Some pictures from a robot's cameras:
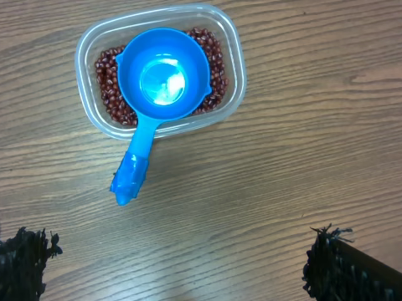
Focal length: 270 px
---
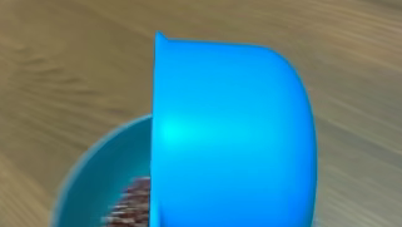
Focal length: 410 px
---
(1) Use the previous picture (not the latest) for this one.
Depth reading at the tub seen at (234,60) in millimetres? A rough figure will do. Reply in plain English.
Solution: The estimated depth of the tub seen at (234,60) from the camera is 273 mm.
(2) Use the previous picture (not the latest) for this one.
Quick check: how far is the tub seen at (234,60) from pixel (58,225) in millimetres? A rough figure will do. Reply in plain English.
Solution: Measured point to point, the tub seen at (234,60) and pixel (58,225) are 279 mm apart.
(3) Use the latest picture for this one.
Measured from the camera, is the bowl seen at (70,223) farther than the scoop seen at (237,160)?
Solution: yes
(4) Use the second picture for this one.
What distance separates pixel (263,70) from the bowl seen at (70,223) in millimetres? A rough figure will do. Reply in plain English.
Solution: A string stretched from pixel (263,70) to the bowl seen at (70,223) would measure 209 mm.
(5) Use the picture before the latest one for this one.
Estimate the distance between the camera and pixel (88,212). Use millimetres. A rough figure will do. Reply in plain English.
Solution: The distance from the camera to pixel (88,212) comes out to 325 mm.
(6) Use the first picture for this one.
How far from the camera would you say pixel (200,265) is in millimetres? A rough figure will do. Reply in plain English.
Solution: Along the camera's viewing axis, pixel (200,265) is 355 mm out.
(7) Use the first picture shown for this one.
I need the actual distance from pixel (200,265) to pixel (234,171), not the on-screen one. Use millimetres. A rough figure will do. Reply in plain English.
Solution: As the crow flies, pixel (200,265) to pixel (234,171) is 132 mm.
